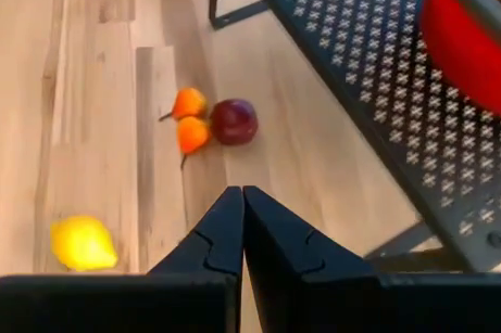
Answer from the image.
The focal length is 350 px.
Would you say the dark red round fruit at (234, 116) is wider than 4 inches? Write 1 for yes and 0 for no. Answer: 0
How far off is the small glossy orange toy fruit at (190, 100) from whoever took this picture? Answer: around 13.9 inches
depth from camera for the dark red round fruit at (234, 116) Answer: around 13.0 inches
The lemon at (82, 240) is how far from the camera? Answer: around 11.5 inches
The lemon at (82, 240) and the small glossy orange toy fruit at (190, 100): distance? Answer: around 6.4 inches
